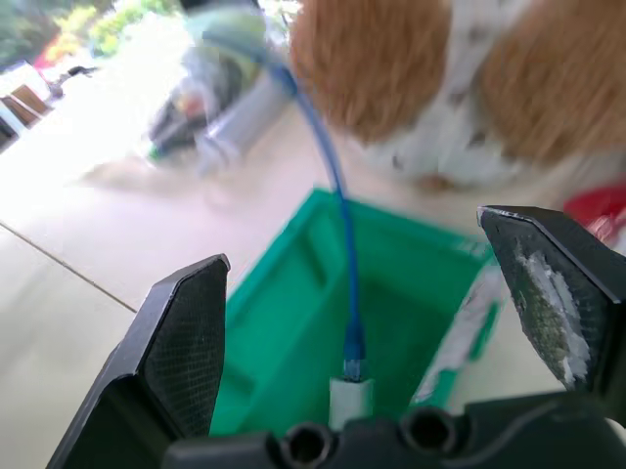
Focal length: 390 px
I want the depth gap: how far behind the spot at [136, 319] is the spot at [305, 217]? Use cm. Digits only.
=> 13.4
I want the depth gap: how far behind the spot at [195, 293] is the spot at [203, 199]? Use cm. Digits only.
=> 28.5
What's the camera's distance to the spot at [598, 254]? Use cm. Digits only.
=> 6.5
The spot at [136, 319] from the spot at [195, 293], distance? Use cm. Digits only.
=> 1.5
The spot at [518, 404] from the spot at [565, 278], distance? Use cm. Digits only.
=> 2.9
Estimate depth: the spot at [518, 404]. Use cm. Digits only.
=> 4.8
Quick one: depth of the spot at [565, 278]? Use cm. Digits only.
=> 6.6
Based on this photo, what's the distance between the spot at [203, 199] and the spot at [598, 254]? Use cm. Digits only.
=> 33.8
